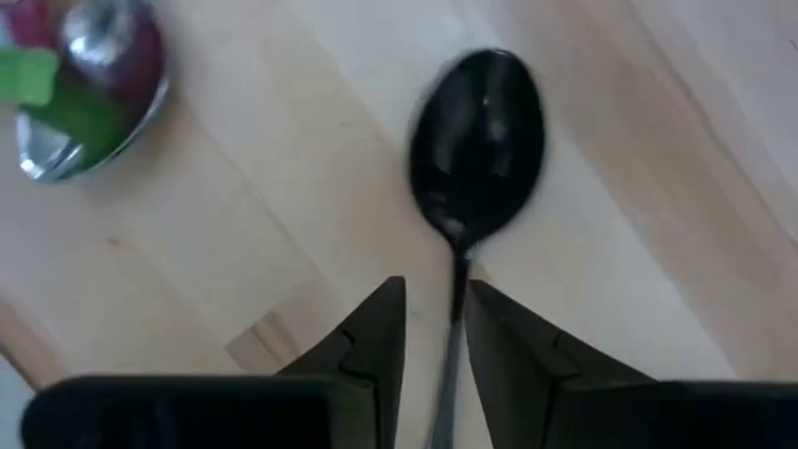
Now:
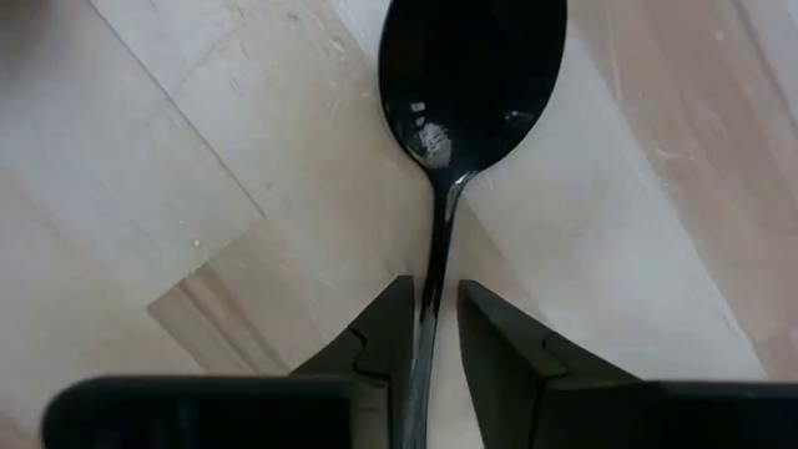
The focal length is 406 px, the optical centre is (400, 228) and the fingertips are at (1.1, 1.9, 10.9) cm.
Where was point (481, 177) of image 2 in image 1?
[493, 243]
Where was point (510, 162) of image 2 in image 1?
[516, 231]
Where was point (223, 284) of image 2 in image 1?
[284, 328]
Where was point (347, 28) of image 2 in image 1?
[383, 132]
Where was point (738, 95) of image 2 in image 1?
[705, 174]
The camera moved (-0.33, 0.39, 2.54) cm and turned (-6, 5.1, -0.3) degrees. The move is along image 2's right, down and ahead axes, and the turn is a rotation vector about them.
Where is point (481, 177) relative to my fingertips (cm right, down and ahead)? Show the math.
Same point in image 1: (493, 243)
Lens distortion: small
Corrected for the turn = (493, 243) rotated by (6, -5.1, 0.3) degrees = (456, 201)
Parallax in x = 456 - 481 = -25 px
Pixels from centre = 456 - 400 = 56 px
Depth = (focal length × move right - pixels from centre × move ahead) / parallax = (406 × (-0.33) - 56 × 2.54) / (-25) = (-133.98 - 142.24) / (-25) = -276.22 / (-25) = 11.0 cm
Right of the camera = (x - centre x) × depth / focal length = (481 - 400) × 11.0 / 406 = 2.2 cm
Down from the camera = (y - centre y) × depth / focal length = (177 - 228) × 11.0 / 406 = -1.4 cm
From the fingertips = (right, down, depth) - fingertips = (2.2, -1.4, 11.0) - (1.1, 1.9, 10.9) = (1.1, -3.3, 0.1) cm
Would the fingertips close on that exact spot? no
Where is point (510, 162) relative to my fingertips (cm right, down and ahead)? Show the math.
Same point in image 1: (516, 231)
Lens distortion: small
Corrected for the turn = (516, 231) rotated by (6, -5.1, 0.3) degrees = (478, 189)
Parallax in x = 478 - 510 = -32 px
Pixels from centre = 478 - 400 = 78 px
Depth = (focal length × move right - pixels from centre × move ahead) / parallax = (406 × (-0.33) - 78 × 2.54) / (-32) = (-133.98 - 198.12) / (-32) = -332.1 / (-32) = 10.4 cm
Right of the camera = (x - centre x) × depth / focal length = (510 - 400) × 10.4 / 406 = 2.8 cm
Down from the camera = (y - centre y) × depth / focal length = (162 - 228) × 10.4 / 406 = -1.7 cm
From the fingertips = (right, down, depth) - fingertips = (2.8, -1.7, 10.4) - (1.1, 1.9, 10.9) = (1.7, -3.6, -0.5) cm
Would the fingertips close on that exact spot? no
